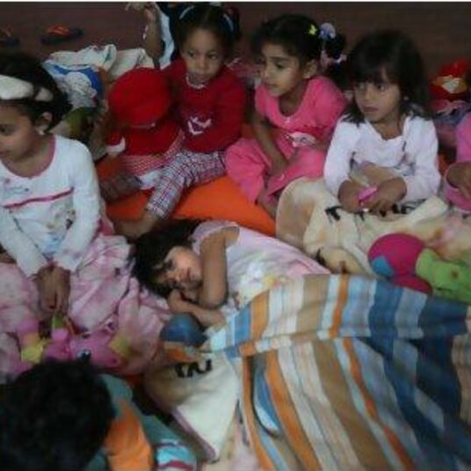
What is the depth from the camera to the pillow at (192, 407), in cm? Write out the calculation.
Edges: (209, 353), (209, 460)
Actual size across the line of sight ≈ 19.2 cm
Size in the image = 460 - 353 = 107 px
Focal length ≈ 780 px
Depth = focal length · actual size / size in the image = 780 · 19.2 / 107 = 140.0 cm
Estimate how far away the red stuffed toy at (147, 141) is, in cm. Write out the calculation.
Edges: (146, 67), (141, 190)
Actual size across the line of sight ≈ 29.8 cm
Size in the image = √((146 - 141)² + (190 - 67)²) = 123 px
Depth = focal length · actual size / size in the image = 780 · 29.8 / 123 = 189.0 cm
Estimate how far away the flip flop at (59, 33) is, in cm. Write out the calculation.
Edges: (41, 37), (82, 32)
Actual size across the line of sight ≈ 12.8 cm
Size in the image = √((82 - 41)² + (37 - 32)²) = 41 px
Depth = focal length · actual size / size in the image = 780 · 12.8 / 41 = 243.5 cm
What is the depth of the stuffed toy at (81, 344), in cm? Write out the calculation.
Edges: (20, 348), (130, 351)
Actual size across the line of sight ≈ 21.4 cm
Size in the image = √((130 - 20)² + (351 - 348)²) = 110 px
Depth = focal length · actual size / size in the image = 780 · 21.4 / 110 = 151.7 cm
